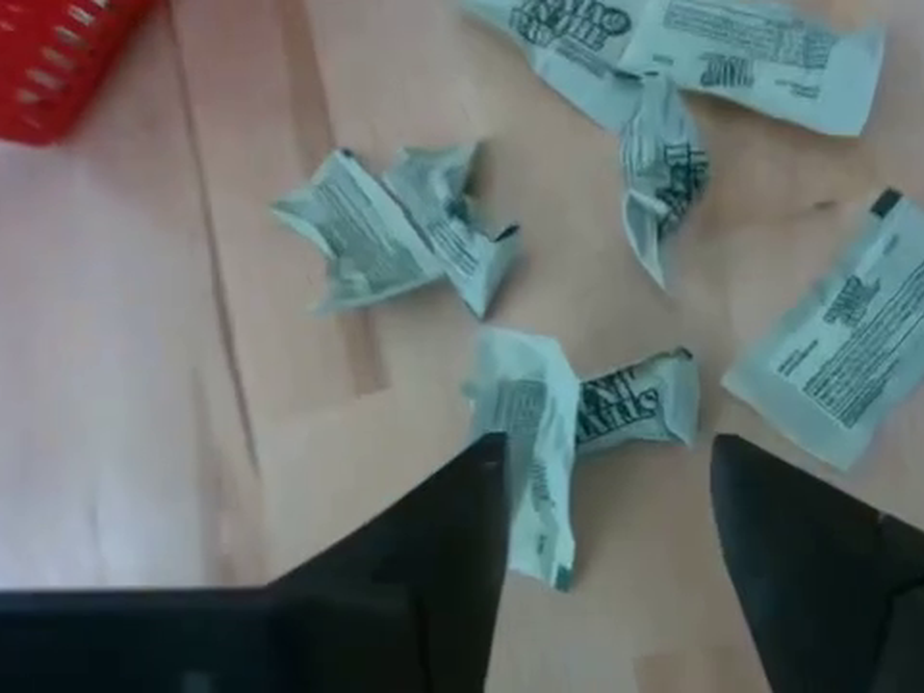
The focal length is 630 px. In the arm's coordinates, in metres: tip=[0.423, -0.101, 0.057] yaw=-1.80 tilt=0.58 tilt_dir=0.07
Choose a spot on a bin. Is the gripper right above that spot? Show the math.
Bin: pixel (22, 62)
Going straight down, the gripper lands at: (631, 466)
Offset right in the image ≈ -0.162 m
Offset up in the image ≈ 0.109 m
Image right, in the arm's axes = (cos(yaw), sin(yaw)) = (cos(-1.80), sin(-1.80)) = (-0.227, -0.974)
Image up, in the arm's axes = (-sin(yaw), cos(yaw)) = (0.974, -0.227)
Move = offset right × image right + offset up × image up = -0.162 × (-0.227, -0.974) + 0.109 × (0.974, -0.227) = (0.143, 0.133) m
New position = tip + move = (0.423, -0.101) + (0.143, 0.133) = (0.566, 0.032) m
Length of the move = √(0.143² + 0.133²) = 0.195 m
Lined up (within 0.02 m)? 0.195 ≥ 0.02, so no
